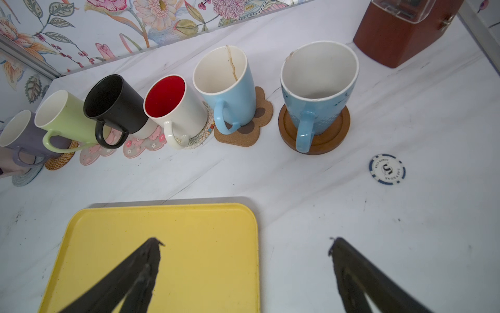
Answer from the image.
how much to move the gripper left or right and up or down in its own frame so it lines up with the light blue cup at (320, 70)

right: 4.2 inches, then up: 2.7 inches

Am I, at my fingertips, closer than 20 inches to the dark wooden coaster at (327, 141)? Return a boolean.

true

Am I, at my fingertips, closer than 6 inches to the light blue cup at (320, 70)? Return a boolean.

false

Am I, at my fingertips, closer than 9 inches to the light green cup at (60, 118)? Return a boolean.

false

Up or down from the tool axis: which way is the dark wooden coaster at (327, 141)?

down

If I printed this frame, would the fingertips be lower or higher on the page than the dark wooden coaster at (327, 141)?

lower

